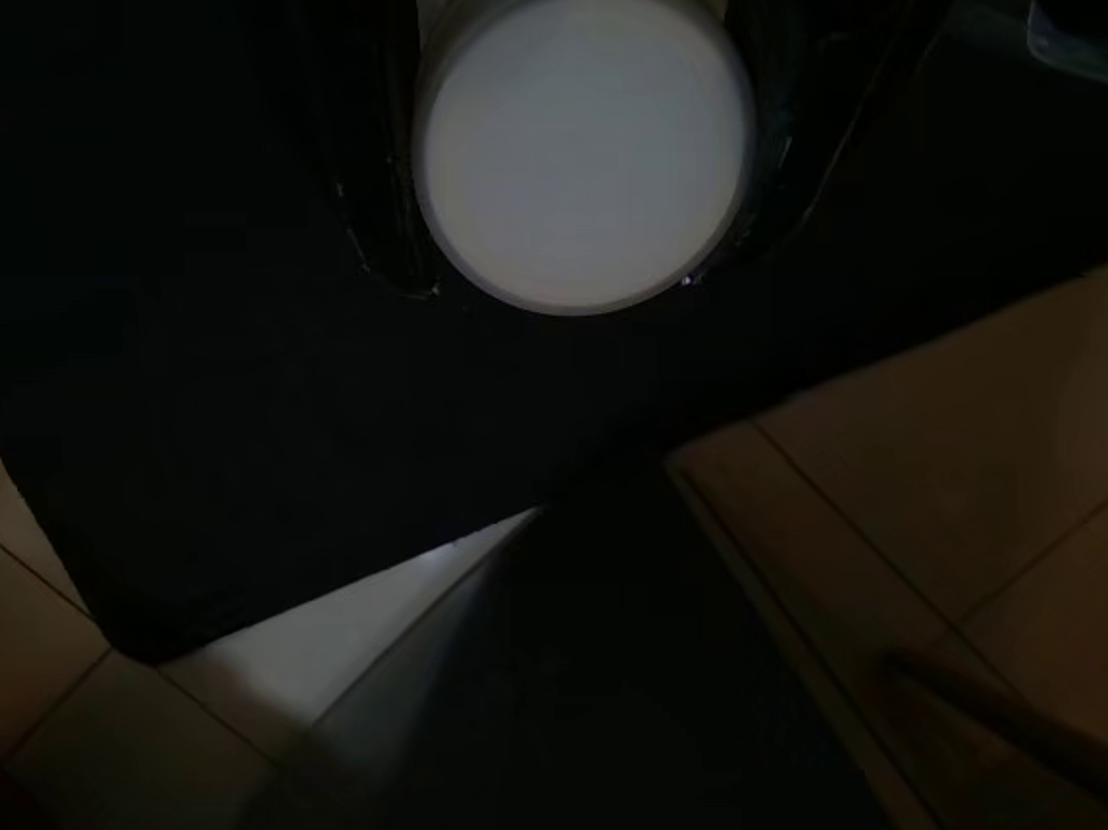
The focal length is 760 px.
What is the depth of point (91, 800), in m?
0.820
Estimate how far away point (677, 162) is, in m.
0.074
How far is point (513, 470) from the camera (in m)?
0.703
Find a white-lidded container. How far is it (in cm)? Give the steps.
Location: (582, 147)
Opposite edges: (415, 110), (754, 110)
Apparent span = 754 − 415 = 339 px
Physical span ≈ 3.2 cm
Depth = focal length × physical span / apparent span = 760 × 3.2 / 339 = 7.2 cm
